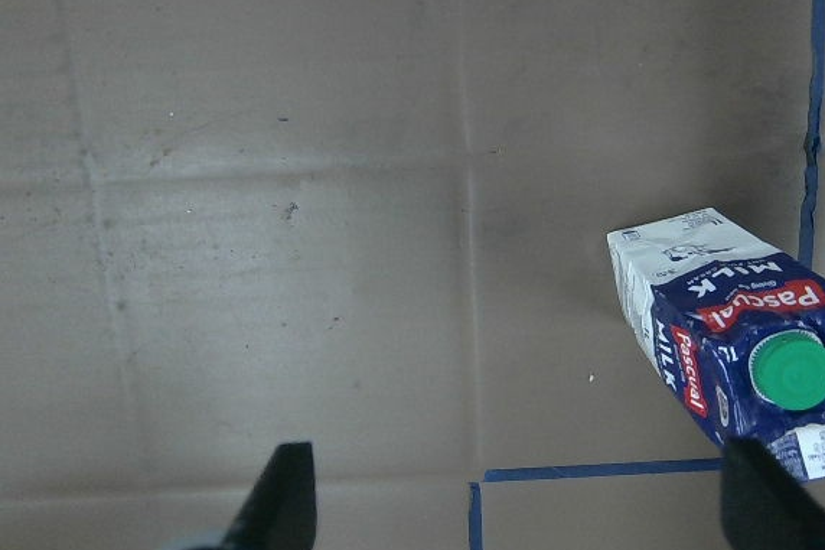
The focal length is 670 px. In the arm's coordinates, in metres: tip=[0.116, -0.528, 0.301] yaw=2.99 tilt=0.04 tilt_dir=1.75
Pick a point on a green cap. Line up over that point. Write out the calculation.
Green cap: at (796, 373)
Where the gripper would land: (477, 233)
Offset right in the image ≈ 0.126 m
Offset up in the image ≈ -0.029 m
Image right, in the arm's axes = (cos(yaw), sin(yaw)) = (cos(2.99), sin(2.99)) = (-0.989, 0.151)
Image up, in the arm's axes = (-sin(yaw), cos(yaw)) = (-0.151, -0.989)
Move = offset right * image right + offset up * image up = 0.126 * (-0.989, 0.151) + (-0.029) * (-0.151, -0.989) = (-0.120, 0.048) m
Goal = tip + move = (0.116, -0.528) + (-0.120, 0.048) = (-0.004, -0.480) m
Length of the move = sqrt((-0.120)^2 + 0.048^2) = 0.129 m
Lined up before the move (within 0.02 m)? 0.129 >= 0.02, so no
